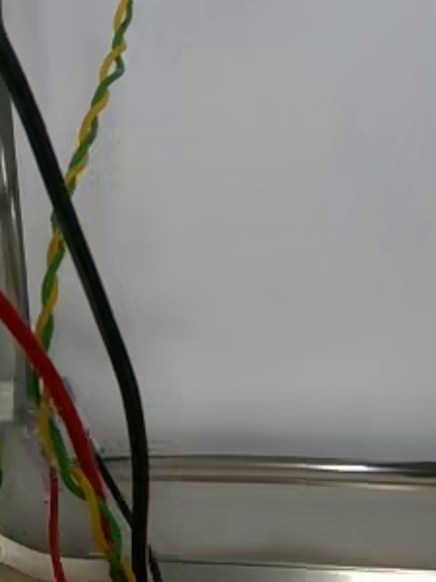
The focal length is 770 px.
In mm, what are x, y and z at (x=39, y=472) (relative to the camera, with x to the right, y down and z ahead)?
(-48, 49, 205)

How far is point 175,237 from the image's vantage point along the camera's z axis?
0.189 meters

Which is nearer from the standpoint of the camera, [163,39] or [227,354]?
[163,39]

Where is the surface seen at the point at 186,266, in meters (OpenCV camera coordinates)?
(-0.008, -0.006, 0.192)

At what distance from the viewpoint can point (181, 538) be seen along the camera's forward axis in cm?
19.3

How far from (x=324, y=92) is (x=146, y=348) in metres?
0.078

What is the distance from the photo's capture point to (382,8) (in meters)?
0.168

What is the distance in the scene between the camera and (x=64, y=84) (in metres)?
0.176

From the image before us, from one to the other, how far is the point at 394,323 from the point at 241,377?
4.1 cm

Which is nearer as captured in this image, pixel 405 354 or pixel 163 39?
pixel 163 39

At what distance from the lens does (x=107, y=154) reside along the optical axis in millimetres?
182

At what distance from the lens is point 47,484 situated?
0.200 meters

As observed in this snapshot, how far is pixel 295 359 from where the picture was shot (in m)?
0.200

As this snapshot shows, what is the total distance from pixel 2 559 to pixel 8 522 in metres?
0.010

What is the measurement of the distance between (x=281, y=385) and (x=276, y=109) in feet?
0.233

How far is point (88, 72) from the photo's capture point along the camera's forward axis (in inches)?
6.88

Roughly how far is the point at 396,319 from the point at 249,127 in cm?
6.0

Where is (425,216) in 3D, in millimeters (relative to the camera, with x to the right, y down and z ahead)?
(48, -18, 185)

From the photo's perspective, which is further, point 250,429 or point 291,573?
point 250,429

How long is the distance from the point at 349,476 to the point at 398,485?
1.2cm

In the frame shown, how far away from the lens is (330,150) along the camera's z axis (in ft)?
0.589
